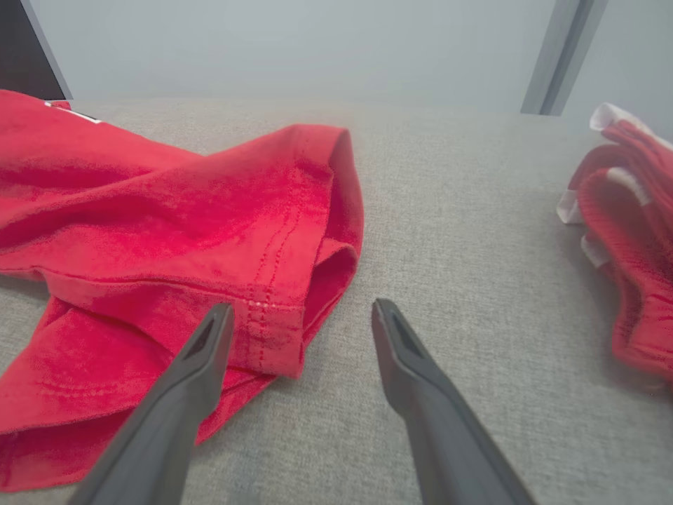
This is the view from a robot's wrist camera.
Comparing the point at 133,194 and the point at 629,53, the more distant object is the point at 629,53.
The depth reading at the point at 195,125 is 31.0 cm.
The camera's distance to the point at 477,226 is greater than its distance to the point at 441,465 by 13.7 cm.
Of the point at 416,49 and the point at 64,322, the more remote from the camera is the point at 416,49.
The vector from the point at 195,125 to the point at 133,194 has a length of 20.5 cm.
